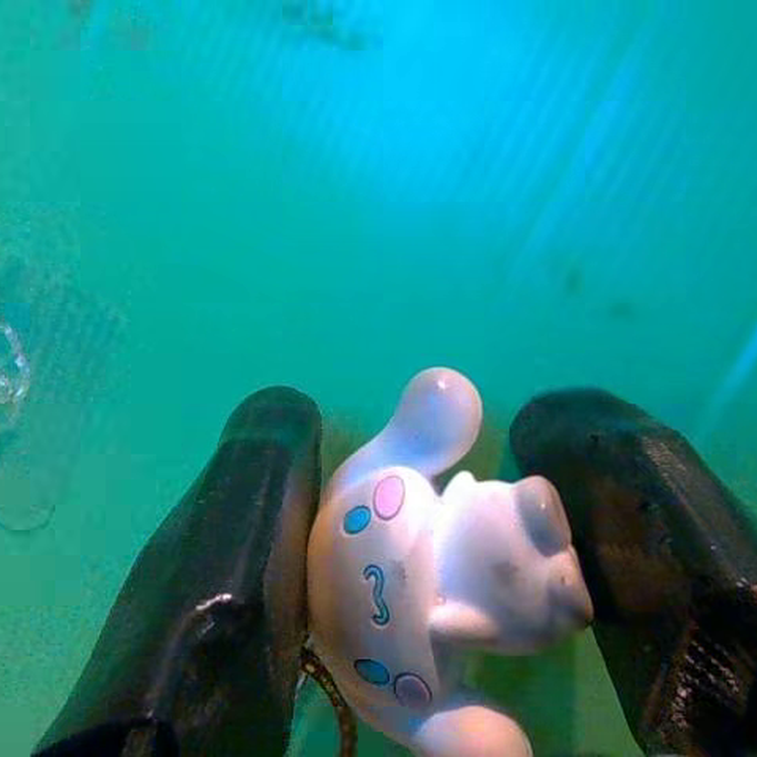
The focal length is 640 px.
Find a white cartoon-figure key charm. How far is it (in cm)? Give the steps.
Pixel: (432, 584)
Opposite edges: (319, 514), (585, 626)
Size in the image = √((585 − 319)² + (626 − 514)²) = 289 px
True size ≈ 3.7 cm
Depth = focal length × true size ÷ size in the image = 640 × 3.7 ÷ 289 = 8.2 cm
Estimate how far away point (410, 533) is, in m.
0.081
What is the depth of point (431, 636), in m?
0.078
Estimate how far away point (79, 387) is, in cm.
12.9
